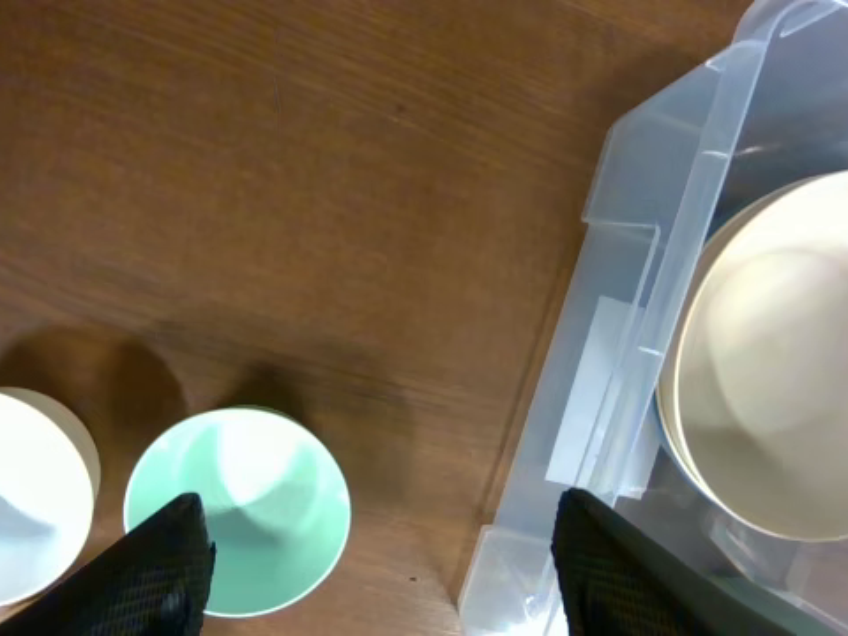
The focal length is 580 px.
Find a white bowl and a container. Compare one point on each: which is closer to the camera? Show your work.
White bowl: pixel (808, 371), depth ≈ 35.8 cm
Container: pixel (820, 98), depth ≈ 28.2 cm
Depths: 28.2 < 35.8
Closer: container
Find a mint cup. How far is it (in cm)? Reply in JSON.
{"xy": [239, 456], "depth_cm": 35.1}
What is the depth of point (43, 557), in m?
0.322
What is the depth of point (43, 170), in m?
0.319
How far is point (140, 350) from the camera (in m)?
0.337
